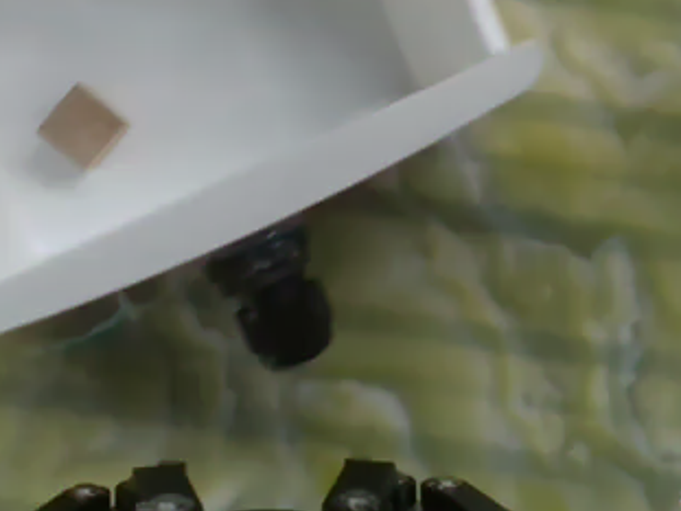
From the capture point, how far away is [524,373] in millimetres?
346

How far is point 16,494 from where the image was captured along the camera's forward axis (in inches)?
12.82

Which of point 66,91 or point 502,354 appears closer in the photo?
point 66,91

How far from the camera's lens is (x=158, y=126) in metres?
0.33

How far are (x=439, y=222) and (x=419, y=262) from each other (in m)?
0.01

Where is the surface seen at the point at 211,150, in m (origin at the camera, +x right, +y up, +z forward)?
(-0.043, 0.035, 0.329)

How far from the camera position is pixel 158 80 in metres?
0.33

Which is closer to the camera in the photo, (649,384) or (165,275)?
(165,275)

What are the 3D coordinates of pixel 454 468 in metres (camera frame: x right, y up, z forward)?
(0.038, -0.072, 0.344)

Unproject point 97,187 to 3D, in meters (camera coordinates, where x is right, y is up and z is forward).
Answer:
(-0.081, 0.023, 0.324)

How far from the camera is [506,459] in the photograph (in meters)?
0.35

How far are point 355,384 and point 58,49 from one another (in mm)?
151

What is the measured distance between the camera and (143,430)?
1.084 feet

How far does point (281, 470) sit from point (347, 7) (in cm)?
15.8

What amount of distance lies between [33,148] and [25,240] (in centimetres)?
3.1

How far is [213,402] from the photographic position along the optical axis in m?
0.33

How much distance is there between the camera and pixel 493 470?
0.35 m

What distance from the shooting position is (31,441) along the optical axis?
0.33 m

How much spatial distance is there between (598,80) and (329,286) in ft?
0.39

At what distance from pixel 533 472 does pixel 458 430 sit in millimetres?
29

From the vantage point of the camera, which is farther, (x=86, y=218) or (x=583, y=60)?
(x=583, y=60)
